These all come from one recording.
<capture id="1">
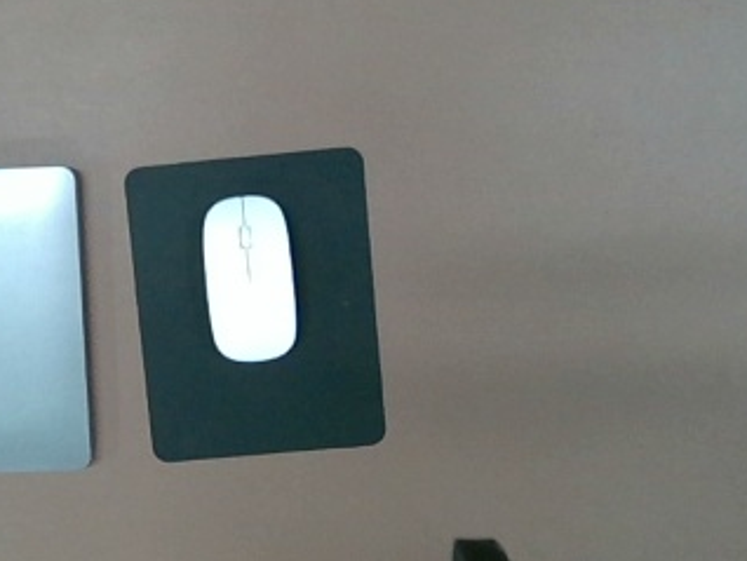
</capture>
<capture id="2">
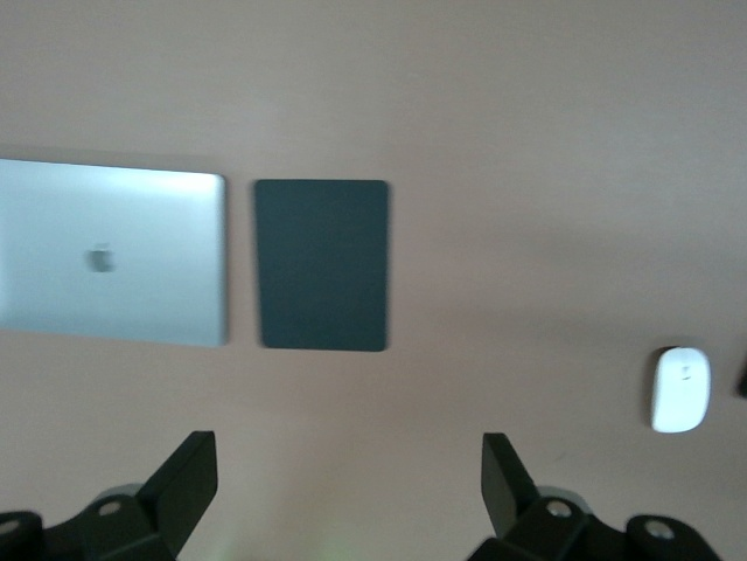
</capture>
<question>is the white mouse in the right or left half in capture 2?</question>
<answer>right</answer>
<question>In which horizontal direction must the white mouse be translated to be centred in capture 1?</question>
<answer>right</answer>
